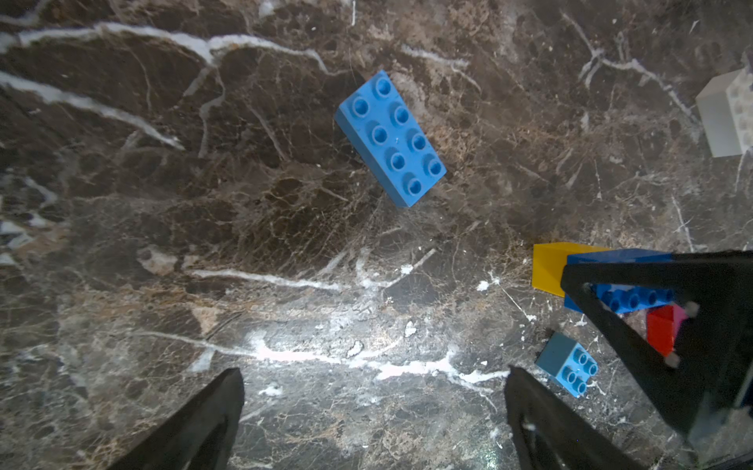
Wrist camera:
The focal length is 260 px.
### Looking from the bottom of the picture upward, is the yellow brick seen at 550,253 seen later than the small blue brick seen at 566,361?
yes

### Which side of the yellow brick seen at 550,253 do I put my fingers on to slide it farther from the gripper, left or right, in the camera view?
left

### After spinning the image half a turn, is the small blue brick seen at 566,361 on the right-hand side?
no

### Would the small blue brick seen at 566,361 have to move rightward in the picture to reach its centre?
no

